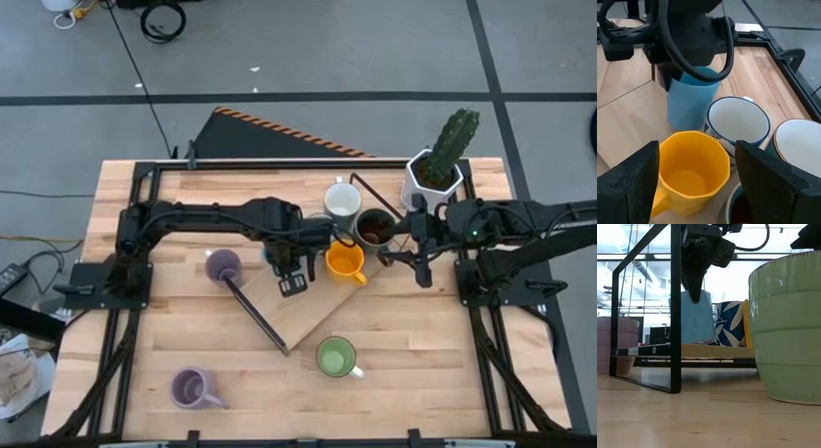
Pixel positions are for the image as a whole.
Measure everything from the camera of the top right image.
the orange mug at column 692, row 168 depth (from camera)	0.311 m
d(the plain blue mug at column 692, row 102, the white mug at column 812, row 152)	0.174 m
the white mug at column 812, row 152 distance from lens	0.263 m
estimated 3D distance, the spot at column 791, row 158 to the orange mug at column 692, row 168	0.141 m
depth reading for the spot at column 791, row 158	0.246 m
